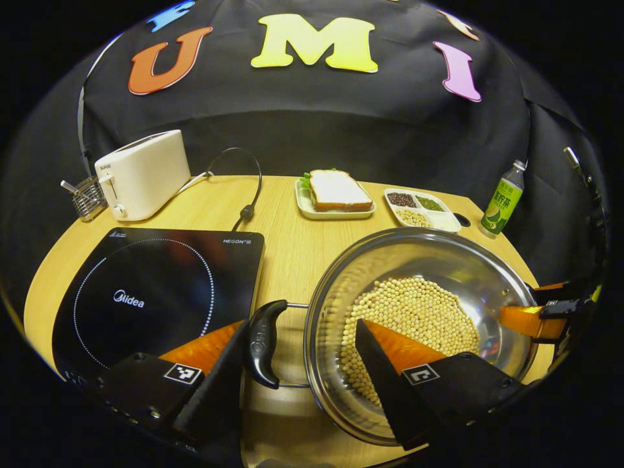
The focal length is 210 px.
What's the straight distance from point 342,135 over to point 276,151? Measure in inches.
7.4 inches.

Which is closest to the camera between point 185,216 and point 418,271?
Point 418,271.

What's the range from the camera to point 249,337? Measure in inches.
4.9 inches.

Find how much deeper point 276,151 is than point 358,310 in this image. Measure in inches.
12.9 inches.

